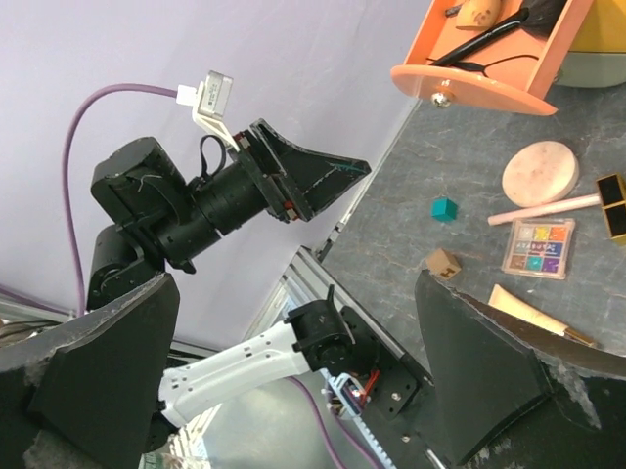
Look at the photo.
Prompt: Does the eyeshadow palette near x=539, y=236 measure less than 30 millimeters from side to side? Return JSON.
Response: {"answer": false}

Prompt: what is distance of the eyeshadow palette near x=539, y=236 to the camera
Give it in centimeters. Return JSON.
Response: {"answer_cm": 50.6}

